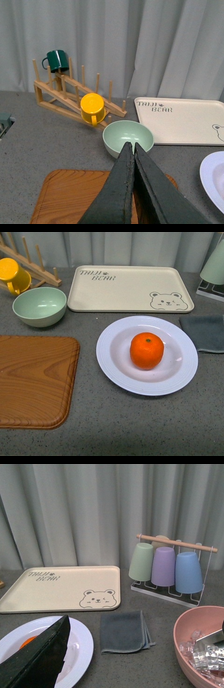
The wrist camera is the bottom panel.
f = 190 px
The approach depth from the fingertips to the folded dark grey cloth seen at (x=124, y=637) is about 0.25 metres.
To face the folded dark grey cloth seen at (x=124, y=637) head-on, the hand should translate 0.02 metres to the left and 0.29 metres down.
